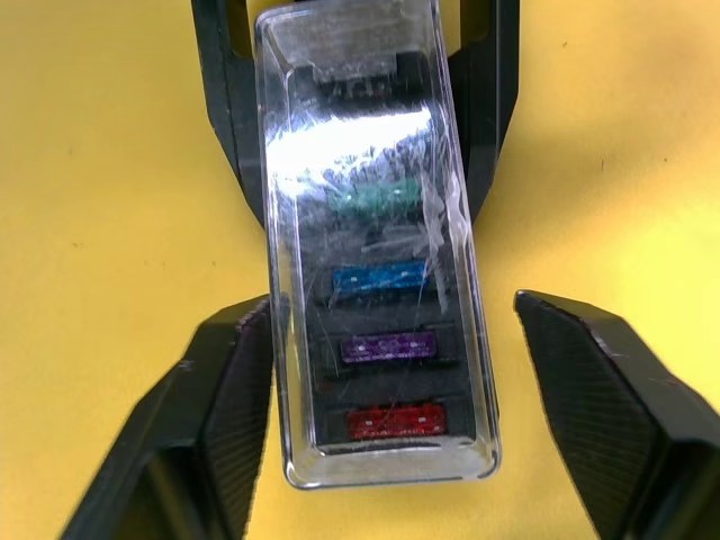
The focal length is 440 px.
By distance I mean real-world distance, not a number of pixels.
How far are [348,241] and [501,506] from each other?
6.8 centimetres

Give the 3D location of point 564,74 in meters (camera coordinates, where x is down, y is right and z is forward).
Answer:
(-0.058, 0.061, 0.131)

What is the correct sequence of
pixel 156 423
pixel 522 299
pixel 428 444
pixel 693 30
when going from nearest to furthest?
pixel 156 423 < pixel 428 444 < pixel 522 299 < pixel 693 30

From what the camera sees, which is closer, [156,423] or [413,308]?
[156,423]

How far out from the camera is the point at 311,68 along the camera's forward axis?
100mm

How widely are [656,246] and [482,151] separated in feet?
0.197

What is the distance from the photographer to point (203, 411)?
0.061 metres

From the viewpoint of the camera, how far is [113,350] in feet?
0.399

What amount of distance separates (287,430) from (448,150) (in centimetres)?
6.5

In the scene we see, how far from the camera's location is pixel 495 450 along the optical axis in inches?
3.46

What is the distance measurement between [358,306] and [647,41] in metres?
0.125

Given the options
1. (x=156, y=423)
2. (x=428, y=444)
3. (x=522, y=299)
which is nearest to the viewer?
(x=156, y=423)

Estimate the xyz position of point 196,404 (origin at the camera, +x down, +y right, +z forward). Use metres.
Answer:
(0.020, -0.023, 0.062)

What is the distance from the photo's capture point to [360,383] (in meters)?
0.085

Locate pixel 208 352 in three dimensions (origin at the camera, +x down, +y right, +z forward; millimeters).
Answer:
(14, -25, 73)

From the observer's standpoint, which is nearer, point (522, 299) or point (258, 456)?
point (258, 456)

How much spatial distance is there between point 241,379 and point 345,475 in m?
0.028

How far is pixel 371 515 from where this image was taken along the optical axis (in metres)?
0.102

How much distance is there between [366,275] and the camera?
3.59 inches

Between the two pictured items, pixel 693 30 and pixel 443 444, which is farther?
pixel 693 30

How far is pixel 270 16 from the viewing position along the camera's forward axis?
9.2cm

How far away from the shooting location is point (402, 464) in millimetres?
83

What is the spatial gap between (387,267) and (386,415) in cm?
2.9
